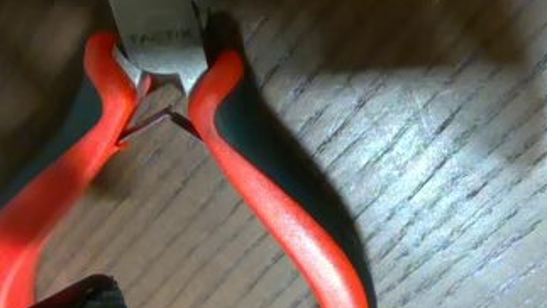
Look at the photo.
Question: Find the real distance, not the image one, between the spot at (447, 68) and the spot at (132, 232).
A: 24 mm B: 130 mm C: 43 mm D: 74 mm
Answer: D

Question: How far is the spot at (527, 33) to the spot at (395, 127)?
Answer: 31 mm

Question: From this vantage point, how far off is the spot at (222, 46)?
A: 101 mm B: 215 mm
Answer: A

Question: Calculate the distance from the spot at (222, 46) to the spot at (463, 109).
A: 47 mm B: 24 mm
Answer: A

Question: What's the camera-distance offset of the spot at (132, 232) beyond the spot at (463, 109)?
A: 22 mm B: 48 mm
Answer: A

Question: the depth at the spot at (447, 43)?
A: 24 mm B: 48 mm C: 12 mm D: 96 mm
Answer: D

